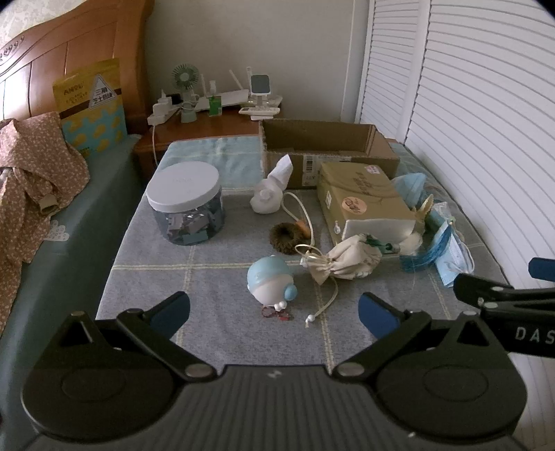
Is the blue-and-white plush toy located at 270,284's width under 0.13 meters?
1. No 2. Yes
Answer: 2
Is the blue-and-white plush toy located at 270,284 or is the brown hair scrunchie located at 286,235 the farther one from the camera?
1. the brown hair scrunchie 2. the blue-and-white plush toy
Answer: 1
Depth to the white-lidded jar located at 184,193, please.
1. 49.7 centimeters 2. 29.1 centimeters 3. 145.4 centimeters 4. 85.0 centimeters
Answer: 2
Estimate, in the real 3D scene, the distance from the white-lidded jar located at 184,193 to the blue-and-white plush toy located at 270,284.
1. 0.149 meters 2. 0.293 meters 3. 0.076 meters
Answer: 1
